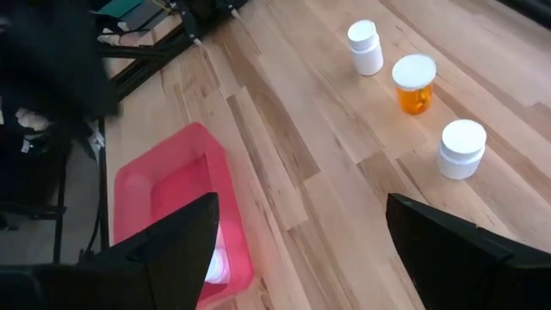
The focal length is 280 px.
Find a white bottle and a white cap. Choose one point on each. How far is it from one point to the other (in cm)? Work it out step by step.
White bottle: at (364, 42), depth: about 35.7 cm
White cap: at (414, 70), depth: about 31.1 cm
Gap in the image plane: about 6.5 cm
Depth gap = 35.7 - 31.1 = 4.6 cm
Straight-line distance = sqrt(gap in the image plane^2 + depth gap^2) = sqrt(6.5^2 + 4.6^2) = 8.0 cm
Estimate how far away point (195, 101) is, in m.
0.565
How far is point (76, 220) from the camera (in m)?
2.039
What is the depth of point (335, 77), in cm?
43.7
